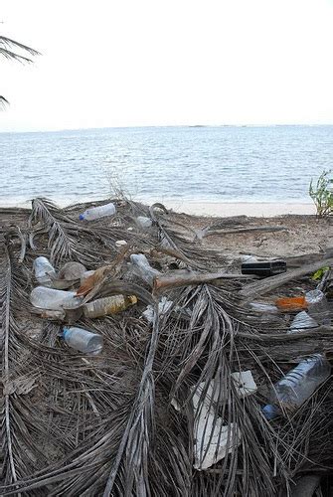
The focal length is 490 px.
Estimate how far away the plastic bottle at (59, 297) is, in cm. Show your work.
Endpoints: (30, 294), (83, 304)
True span ≈ 34.2 cm
Span in the image = √((83 − 30)² + (304 − 294)²) = 54 px
Distance = focal length × true span ÷ span in the image = 490 × 34.2 ÷ 54 = 310.3 cm
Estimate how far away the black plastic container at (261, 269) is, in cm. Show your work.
Endpoints: (240, 270), (286, 267)
True span ≈ 32.2 cm
Span in the image = √((286 − 240)² + (270 − 267)²) = 46 px
Distance = focal length × true span ÷ span in the image = 490 × 32.2 ÷ 46 = 343.0 cm
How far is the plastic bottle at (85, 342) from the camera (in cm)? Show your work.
Endpoints: (61, 334), (102, 348)
True span ≈ 22.7 cm
Span in the image = √((102 − 61)² + (348 − 334)²) = 43 px
Distance = focal length × true span ÷ span in the image = 490 × 22.7 ÷ 43 = 258.7 cm
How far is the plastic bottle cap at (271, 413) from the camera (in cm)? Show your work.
Endpoints: (270, 403), (270, 420)
True span ≈ 7.1 cm
Span in the image = 420 − 403 = 17 px
Distance = focal length × true span ÷ span in the image = 490 × 7.1 ÷ 17 = 204.6 cm
